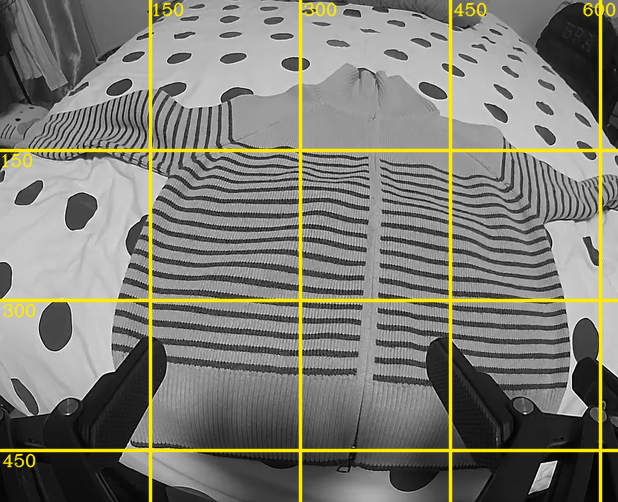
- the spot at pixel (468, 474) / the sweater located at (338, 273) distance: 28 cm
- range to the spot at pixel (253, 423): 25 cm
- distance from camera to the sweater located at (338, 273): 32 cm
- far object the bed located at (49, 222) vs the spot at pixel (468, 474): The bed located at (49, 222)
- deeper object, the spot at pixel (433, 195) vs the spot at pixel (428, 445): The spot at pixel (433, 195)
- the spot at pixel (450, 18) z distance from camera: 83 cm
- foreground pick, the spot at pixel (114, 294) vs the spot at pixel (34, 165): The spot at pixel (114, 294)
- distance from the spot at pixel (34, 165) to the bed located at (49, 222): 18 cm
